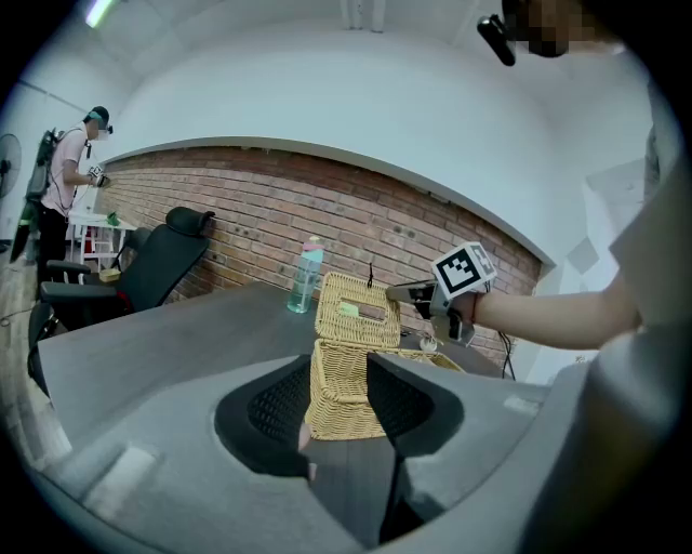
The camera sees the surface at [305, 267] at a depth of 55.3 centimetres.
The estimated depth of the box at [348, 379] from the camera is 29.3 centimetres.
The surface at [242, 300] lies at roughly 49.9 centimetres from the camera.
The real-world distance between the box at [348, 379] and the surface at [305, 267] is approximately 37.9 centimetres.
Of the pair the surface at [476, 286] and the surface at [426, 143], the one farther out is the surface at [426, 143].
